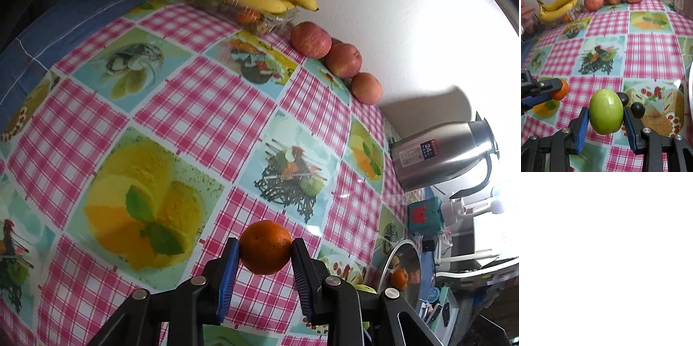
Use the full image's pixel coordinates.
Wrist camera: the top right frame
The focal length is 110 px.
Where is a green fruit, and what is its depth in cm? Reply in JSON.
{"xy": [606, 111], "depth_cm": 10.2}
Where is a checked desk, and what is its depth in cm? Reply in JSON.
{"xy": [652, 51], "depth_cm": 20.6}
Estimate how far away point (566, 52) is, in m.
0.29
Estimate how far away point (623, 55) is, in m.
0.22
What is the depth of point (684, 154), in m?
0.05
